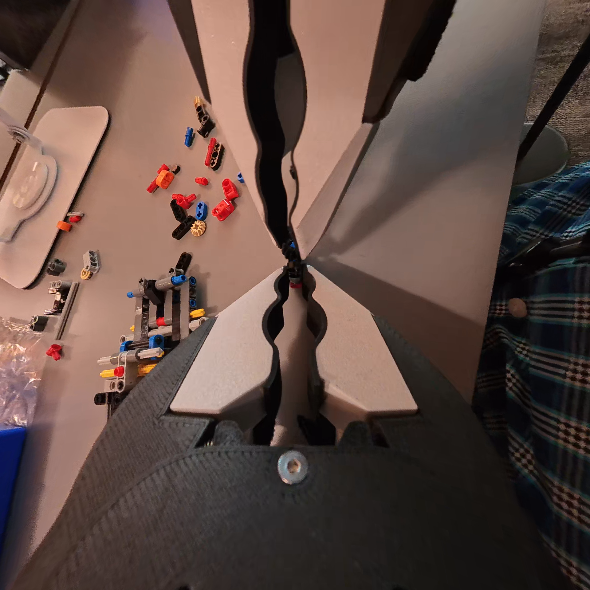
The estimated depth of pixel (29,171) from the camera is 300 mm.
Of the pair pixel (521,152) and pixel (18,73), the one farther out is pixel (521,152).
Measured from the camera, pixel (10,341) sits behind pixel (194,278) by 61 mm.
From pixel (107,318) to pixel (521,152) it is 1115 mm.
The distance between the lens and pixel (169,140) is 235 mm.
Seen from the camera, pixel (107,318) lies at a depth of 213 mm.
